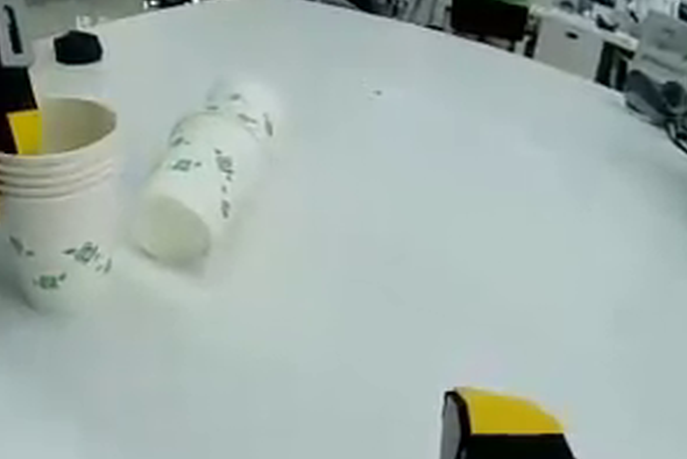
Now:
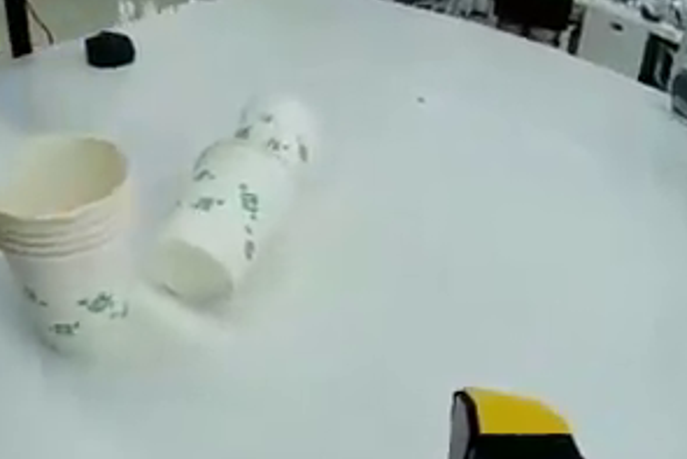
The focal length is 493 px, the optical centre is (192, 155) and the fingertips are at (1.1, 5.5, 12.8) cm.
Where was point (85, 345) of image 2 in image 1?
[68, 300]
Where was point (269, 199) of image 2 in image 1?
[241, 166]
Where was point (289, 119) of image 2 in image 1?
[257, 98]
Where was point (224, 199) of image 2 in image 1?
[201, 161]
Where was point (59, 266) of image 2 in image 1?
[49, 209]
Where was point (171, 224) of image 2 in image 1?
[151, 184]
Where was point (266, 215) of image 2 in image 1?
[240, 180]
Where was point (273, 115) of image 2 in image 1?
[241, 94]
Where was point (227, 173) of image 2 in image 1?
[201, 140]
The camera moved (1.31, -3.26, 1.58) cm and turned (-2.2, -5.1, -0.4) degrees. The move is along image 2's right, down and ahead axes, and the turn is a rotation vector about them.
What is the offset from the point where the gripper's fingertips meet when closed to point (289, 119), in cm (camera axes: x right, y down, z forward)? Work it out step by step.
In image 1: (257, 98)
Lens distortion: small
With the camera's turn undone = (257, 98) rotated by (2.2, 5.1, 0.4) degrees = (303, 78)
Disparity in y = 78 − 119 = -41 px
Pixels from centre = 78 − 155 = -77 px
Depth = (focal length × move down − pixels from centre × move ahead) / disparity = (493 × (-3.26) − (-77) × 1.58) / (-41) = (-1607.18 − (-121.66)) / (-41) = -1485.52 / (-41) = 36.2 cm
Right of the camera ≈ 7.3 cm
Down from the camera ≈ -2.7 cm
Offset = (right, down, depth) − fingertips = (7.3, -2.7, 36.2) − (1.1, 5.5, 12.8) = (6.2, -8.2, 23.4) cm
Between the fingers? no
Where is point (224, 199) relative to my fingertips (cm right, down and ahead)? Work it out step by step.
In image 1: (201, 161)
Lens distortion: small
With the camera's turn undone = (201, 161) rotated by (2.2, 5.1, 0.4) degrees = (245, 142)
Disparity in y = 142 − 199 = -57 px
Pixels from centre = 142 − 155 = -13 px
Depth = (focal length × move down − pixels from centre × move ahead) / disparity = (493 × (-3.26) − (-13) × 1.58) / (-57) = (-1607.18 − (-20.54)) / (-57) = -1586.64 / (-57) = 27.8 cm
Right of the camera = (x − centre x) × depth / focal length = (224 − 192) × 27.8 / 493 = 1.8 cm
Down from the camera = (y − centre y) × depth / focal length = (199 − 155) × 27.8 / 493 = 2.5 cm
Offset = (right, down, depth) − fingertips = (1.8, 2.5, 27.8) − (1.1, 5.5, 12.8) = (0.7, -3.0, 15.0) cm
Between the fingers? no
